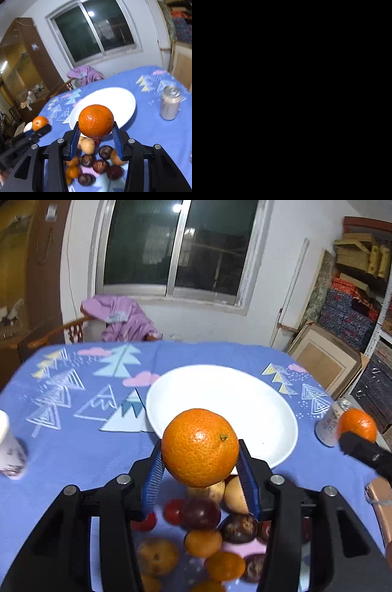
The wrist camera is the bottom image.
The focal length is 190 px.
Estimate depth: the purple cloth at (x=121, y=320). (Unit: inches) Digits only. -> 34.2
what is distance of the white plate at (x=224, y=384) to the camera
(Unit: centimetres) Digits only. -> 38.6
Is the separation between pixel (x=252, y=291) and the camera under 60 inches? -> yes
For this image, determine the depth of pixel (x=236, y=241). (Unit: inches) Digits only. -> 39.4
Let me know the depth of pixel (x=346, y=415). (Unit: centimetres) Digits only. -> 12.3
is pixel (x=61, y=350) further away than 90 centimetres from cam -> no
